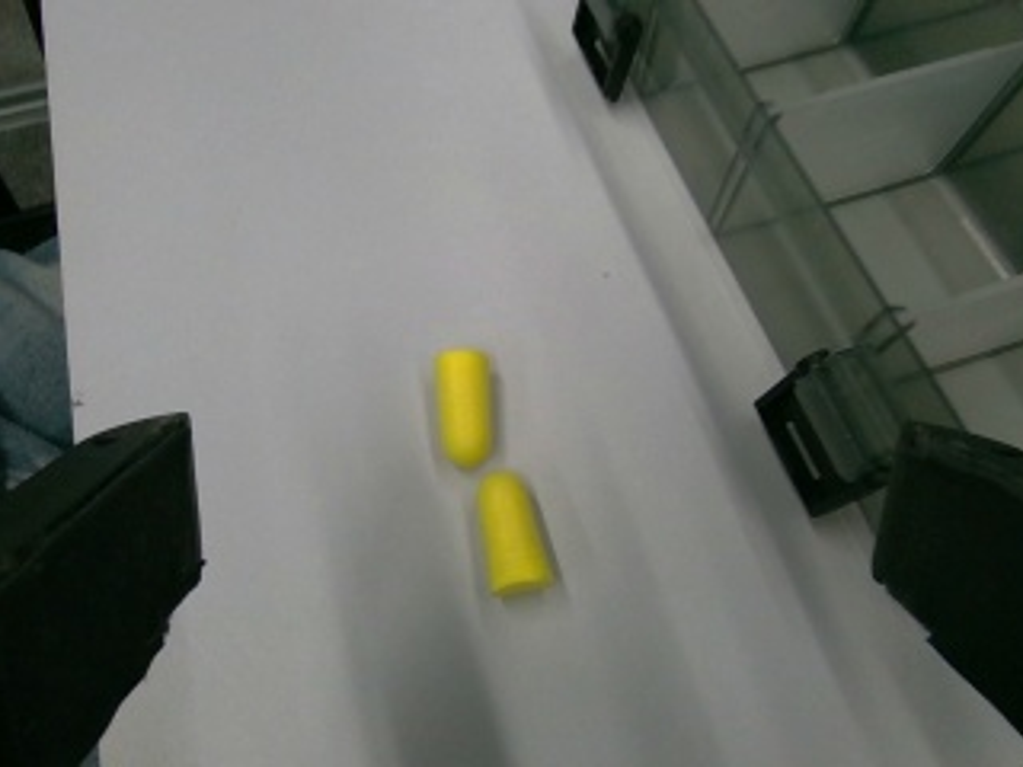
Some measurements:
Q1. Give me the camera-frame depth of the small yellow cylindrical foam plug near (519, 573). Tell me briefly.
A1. About 132 mm from the camera.

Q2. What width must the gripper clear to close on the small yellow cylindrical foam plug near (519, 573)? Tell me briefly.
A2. About 11 mm across.

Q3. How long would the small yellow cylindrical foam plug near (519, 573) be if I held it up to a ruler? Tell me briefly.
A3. 24 mm, roughly.

